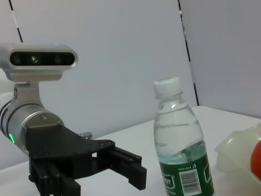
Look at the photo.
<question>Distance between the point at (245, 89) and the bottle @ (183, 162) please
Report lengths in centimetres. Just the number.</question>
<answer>42</answer>
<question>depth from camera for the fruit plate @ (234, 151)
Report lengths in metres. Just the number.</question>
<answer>0.52</answer>
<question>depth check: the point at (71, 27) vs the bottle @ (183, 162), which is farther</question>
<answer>point at (71, 27)</answer>
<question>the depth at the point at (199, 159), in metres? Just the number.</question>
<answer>0.41</answer>
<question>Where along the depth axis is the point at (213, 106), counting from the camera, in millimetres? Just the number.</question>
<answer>911</answer>
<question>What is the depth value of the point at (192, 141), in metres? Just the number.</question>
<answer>0.41</answer>
